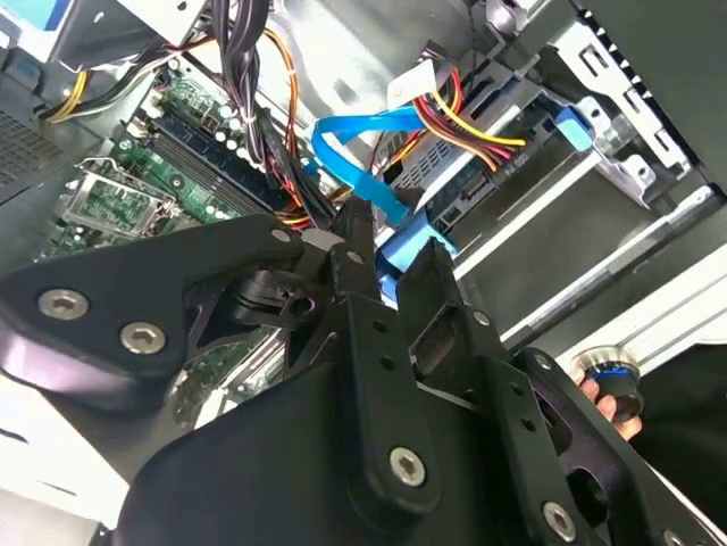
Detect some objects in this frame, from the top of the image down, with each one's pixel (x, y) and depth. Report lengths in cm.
1. multicolored wire bundle: [155, 57], 28.8 cm
2. black cable bundle: [240, 59], 23.1 cm
3. green circuit board: [193, 101], 31.2 cm
4. multicolored wire bundle: [443, 121], 18.9 cm
5. blue ribbon cable: [364, 184], 16.7 cm
6. green circuit board: [200, 204], 35.4 cm
7. green circuit board: [119, 208], 35.5 cm
8. black cable bundle: [319, 209], 28.2 cm
9. multicolored wire bundle: [297, 221], 29.0 cm
10. green circuit board: [74, 239], 36.8 cm
11. green circuit board: [205, 374], 40.8 cm

